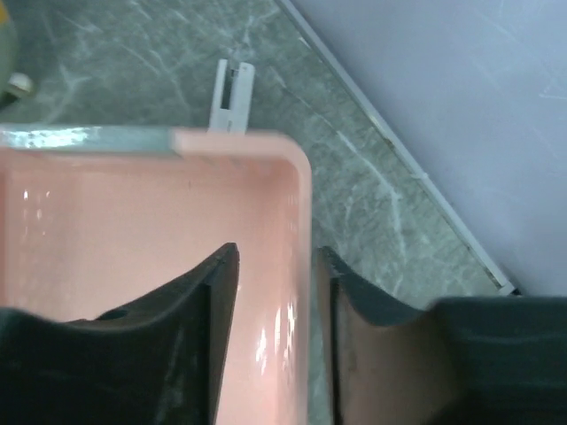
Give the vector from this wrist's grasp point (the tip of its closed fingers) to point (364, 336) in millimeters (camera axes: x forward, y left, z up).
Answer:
(-87, -16, -6)

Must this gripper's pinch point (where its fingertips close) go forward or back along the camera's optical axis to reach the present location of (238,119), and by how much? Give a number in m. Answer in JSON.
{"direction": "forward", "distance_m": 0.201}

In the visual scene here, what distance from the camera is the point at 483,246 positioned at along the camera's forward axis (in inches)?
15.36

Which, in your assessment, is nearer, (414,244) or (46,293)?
(46,293)

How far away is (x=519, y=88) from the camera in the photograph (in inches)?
11.19

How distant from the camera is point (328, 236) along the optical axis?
360mm

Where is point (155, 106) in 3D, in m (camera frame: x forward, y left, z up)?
(0.371, 0.144, 0.111)

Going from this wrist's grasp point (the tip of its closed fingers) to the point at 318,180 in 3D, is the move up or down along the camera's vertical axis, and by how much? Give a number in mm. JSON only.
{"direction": "up", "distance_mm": 49}

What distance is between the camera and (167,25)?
399 mm

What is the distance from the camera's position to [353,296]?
88 millimetres

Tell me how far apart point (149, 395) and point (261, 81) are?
1.247ft

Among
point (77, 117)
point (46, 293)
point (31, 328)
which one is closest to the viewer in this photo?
point (31, 328)

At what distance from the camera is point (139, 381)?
5.7 cm

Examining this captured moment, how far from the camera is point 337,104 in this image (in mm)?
403

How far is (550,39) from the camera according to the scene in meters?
0.25

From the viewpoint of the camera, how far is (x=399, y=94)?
1.327ft

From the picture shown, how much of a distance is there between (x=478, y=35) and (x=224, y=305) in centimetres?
30.4

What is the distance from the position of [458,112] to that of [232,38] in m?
0.27

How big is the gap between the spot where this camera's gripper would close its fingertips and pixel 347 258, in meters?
0.22

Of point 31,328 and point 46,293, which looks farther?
point 46,293

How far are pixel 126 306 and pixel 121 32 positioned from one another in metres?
0.41

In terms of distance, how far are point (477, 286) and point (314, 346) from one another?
0.19m

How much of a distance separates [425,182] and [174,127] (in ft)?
0.93

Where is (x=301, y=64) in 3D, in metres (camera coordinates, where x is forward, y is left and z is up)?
(0.410, -0.014, 0.172)

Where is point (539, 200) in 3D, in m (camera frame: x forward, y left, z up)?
(0.325, -0.235, 0.009)

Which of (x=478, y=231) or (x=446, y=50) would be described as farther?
(x=478, y=231)

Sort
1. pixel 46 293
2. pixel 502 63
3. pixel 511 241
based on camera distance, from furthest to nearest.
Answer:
1. pixel 511 241
2. pixel 46 293
3. pixel 502 63
